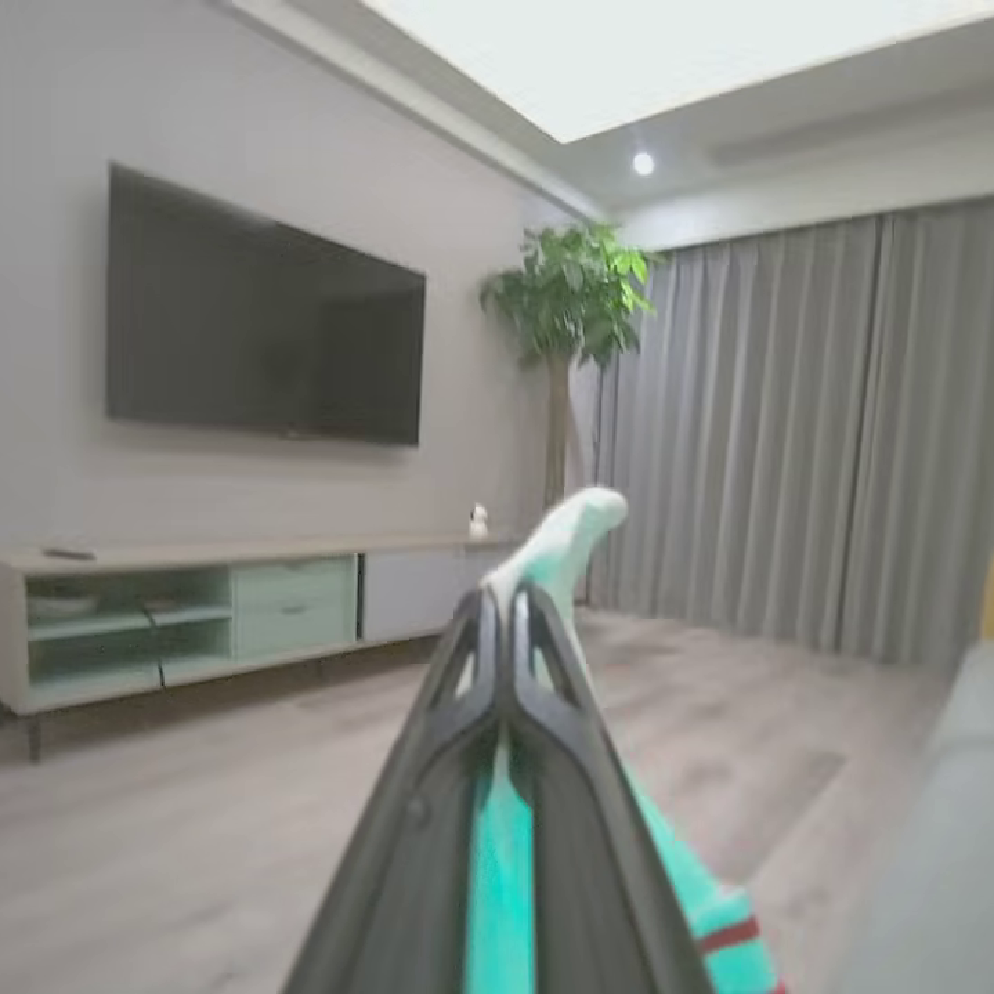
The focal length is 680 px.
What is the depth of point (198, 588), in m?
2.048
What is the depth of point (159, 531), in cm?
216.8
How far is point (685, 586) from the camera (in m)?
3.756
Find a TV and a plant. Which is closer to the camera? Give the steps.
TV: pixel (267, 322), depth ≈ 226.1 cm
Plant: pixel (568, 299), depth ≈ 309.9 cm
Compare the depths: 226.1 < 309.9
Answer: TV
